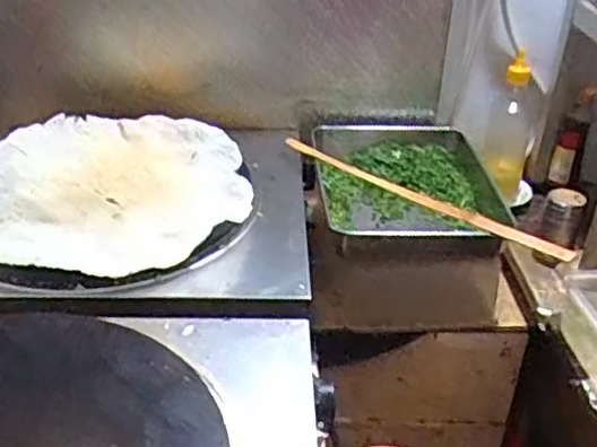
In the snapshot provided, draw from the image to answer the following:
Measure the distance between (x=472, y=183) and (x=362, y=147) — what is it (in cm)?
17.9

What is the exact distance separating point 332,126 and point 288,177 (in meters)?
0.150

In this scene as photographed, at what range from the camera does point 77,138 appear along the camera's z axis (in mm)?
992

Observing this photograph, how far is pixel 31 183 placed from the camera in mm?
898

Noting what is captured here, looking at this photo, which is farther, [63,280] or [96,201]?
[96,201]

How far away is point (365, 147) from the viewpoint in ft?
3.786

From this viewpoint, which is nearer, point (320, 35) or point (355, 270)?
point (355, 270)

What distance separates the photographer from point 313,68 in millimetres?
1147

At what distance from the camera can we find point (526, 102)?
1.153 meters

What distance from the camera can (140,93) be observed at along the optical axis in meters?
1.174

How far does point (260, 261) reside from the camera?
0.848 metres

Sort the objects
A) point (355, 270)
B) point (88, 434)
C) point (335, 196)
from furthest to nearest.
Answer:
point (335, 196) > point (355, 270) > point (88, 434)

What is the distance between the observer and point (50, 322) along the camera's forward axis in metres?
0.709

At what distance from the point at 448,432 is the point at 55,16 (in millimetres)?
857

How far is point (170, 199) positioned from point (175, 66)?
0.331 m

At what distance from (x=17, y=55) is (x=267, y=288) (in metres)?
0.617

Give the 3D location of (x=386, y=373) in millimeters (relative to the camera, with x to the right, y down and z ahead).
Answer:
(124, 212, 1043)

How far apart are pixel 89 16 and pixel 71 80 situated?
11.1 cm

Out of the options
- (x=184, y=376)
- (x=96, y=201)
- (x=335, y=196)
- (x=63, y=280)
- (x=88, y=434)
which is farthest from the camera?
(x=335, y=196)

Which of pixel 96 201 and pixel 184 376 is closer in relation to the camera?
pixel 184 376

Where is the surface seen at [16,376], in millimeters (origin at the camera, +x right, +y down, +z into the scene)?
(-257, 140, 659)

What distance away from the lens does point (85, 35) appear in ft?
3.700

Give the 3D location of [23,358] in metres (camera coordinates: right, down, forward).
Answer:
(-0.257, 0.126, 0.675)
